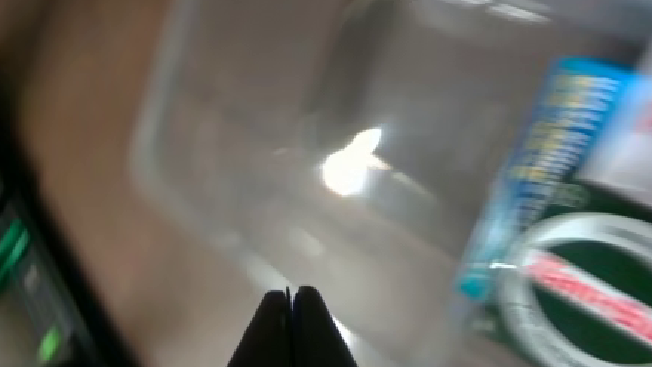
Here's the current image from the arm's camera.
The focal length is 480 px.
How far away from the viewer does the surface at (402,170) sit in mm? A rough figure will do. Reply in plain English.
Around 241 millimetres.
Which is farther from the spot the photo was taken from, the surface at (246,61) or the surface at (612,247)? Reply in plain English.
My answer is the surface at (246,61).
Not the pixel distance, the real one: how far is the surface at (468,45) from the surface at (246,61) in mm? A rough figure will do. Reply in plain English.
That's roughly 126 millimetres.
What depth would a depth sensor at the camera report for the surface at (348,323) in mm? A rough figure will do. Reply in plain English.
263 millimetres or so.
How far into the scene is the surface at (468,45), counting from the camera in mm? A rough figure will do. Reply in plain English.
The surface at (468,45) sits about 220 millimetres away.
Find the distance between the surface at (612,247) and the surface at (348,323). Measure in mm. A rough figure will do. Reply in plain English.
That's roughly 134 millimetres.
